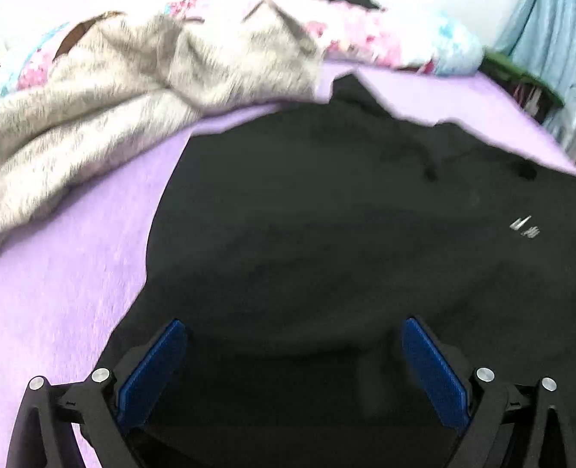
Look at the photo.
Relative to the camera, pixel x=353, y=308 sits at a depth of thirteen centimetres.
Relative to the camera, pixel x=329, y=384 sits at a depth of eleven centimetres.
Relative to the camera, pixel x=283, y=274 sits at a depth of fifteen centimetres.
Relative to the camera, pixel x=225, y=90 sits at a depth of thirty centimetres.
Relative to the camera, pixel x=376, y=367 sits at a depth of eleven centimetres.
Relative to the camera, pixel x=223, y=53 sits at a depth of twenty-nine centimetres.
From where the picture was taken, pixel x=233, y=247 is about fifteen centimetres away.
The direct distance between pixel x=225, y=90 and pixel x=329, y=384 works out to thirty-three centimetres.
